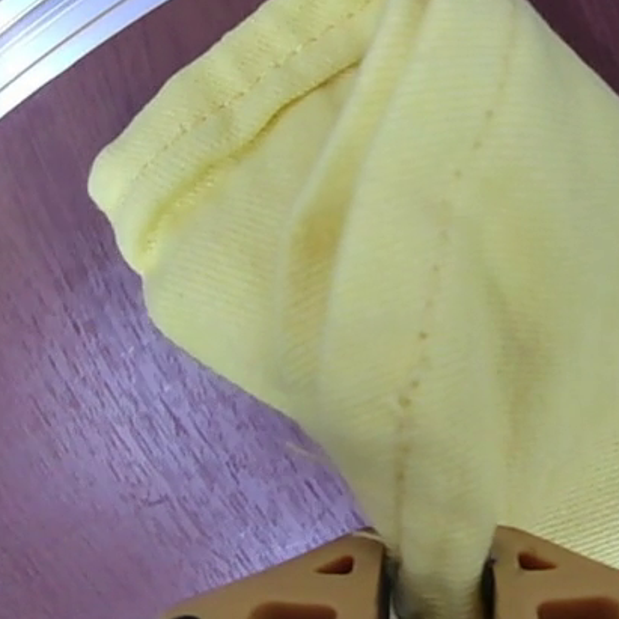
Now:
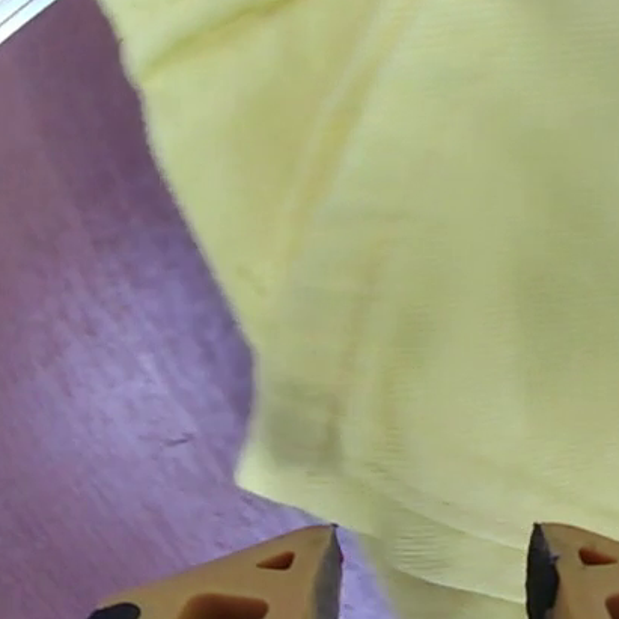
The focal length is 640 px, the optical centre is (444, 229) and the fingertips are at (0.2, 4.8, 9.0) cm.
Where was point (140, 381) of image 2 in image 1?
[120, 450]
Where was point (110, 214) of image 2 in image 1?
[87, 299]
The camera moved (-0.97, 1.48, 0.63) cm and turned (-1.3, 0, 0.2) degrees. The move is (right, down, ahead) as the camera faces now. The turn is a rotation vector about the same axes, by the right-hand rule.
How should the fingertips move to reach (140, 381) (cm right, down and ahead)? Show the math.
Same point in image 1: (120, 450)
Lens distortion: too large to triangulate
Depth by eye ≈ 10.9 cm
Right of the camera ≈ -5.8 cm
Down from the camera ≈ 2.9 cm
Offset = (right, down, depth) - fingertips = (-5.8, 2.9, 10.9) - (0.2, 4.8, 9.0) = (-6.0, -1.9, 1.9) cm
Is that point where the fingertips would close? no
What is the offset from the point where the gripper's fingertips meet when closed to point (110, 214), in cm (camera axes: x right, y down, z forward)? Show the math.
Same point in image 1: (87, 299)
Lens distortion: too large to triangulate
Depth by eye ≈ 10.4 cm
Right of the camera ≈ -6.1 cm
Down from the camera ≈ -0.3 cm
Offset = (right, down, depth) - fingertips = (-6.1, -0.3, 10.4) - (0.2, 4.8, 9.0) = (-6.3, -5.1, 1.4) cm
Is that point where the fingertips would close? no
